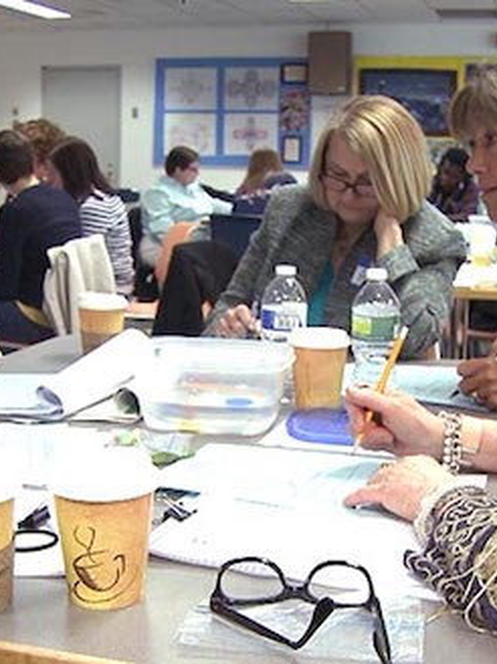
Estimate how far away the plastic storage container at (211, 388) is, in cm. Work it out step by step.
Opposite edges: (132, 383), (284, 391)
True span ≈ 24.6 cm
Span in the image = √((284 - 132)² + (391 - 383)²) = 152 px
Focal length ≈ 970 px
Distance from the camera = focal length · true span / span in the image = 970 · 24.6 / 152 = 157.0 cm
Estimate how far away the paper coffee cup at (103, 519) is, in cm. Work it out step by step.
Opposite edges: (103, 447), (103, 611)
True span ≈ 14.9 cm
Span in the image = 611 - 447 = 164 px
Distance from the camera = focal length · true span / span in the image = 970 · 14.9 / 164 = 88.1 cm
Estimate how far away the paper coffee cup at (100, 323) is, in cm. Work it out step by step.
Opposite edges: (86, 292), (86, 353)
True span ≈ 12.7 cm
Span in the image = 353 - 292 = 61 px
Distance from the camera = focal length · true span / span in the image = 970 · 12.7 / 61 = 202.0 cm
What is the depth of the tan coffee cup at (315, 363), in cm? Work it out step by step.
Opposite edges: (318, 326), (318, 409)
True span ≈ 13.8 cm
Span in the image = 409 - 326 = 83 px
Distance from the camera = focal length · true span / span in the image = 970 · 13.8 / 83 = 161.3 cm
